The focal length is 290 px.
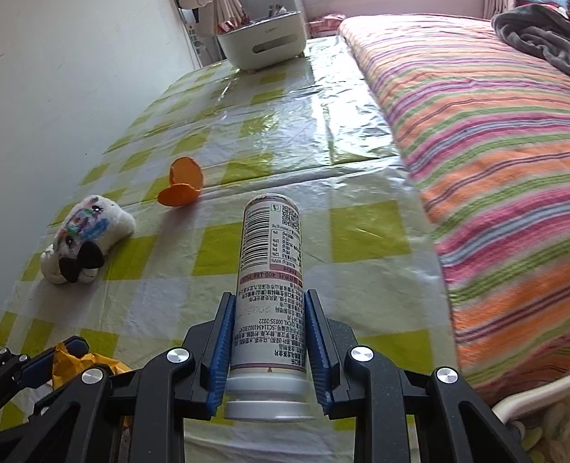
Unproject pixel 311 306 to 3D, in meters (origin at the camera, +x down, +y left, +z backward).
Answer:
(0.029, -0.011, -0.110)

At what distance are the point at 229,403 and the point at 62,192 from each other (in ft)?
2.58

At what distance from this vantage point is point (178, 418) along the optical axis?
0.197ft

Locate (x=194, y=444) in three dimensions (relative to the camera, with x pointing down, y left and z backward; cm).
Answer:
(12.7, 5.2, -12.9)

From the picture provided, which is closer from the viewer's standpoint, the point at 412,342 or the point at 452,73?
the point at 412,342

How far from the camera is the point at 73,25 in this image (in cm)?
53.4

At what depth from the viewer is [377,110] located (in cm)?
33.7

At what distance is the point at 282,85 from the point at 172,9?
1.21m

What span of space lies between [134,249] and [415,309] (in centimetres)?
26.1

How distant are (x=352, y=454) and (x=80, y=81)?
1.01 metres

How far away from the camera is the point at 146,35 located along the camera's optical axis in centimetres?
90.6

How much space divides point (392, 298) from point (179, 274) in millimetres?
167

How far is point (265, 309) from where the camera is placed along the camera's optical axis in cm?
10.3

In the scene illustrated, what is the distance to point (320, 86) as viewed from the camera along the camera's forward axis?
0.44 m

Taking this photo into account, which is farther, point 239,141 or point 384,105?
point 384,105

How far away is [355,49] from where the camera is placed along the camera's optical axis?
70.0 cm

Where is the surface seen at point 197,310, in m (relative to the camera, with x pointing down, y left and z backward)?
(0.059, 0.065, -0.199)

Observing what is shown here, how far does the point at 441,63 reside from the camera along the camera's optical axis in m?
0.42

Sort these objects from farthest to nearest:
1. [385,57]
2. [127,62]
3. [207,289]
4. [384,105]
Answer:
[127,62], [385,57], [384,105], [207,289]

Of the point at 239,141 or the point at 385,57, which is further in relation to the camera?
the point at 385,57

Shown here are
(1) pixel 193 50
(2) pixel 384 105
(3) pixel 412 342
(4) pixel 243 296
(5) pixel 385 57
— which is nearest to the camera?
(4) pixel 243 296

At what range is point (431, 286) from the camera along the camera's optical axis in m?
0.17

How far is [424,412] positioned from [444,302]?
0.11 m
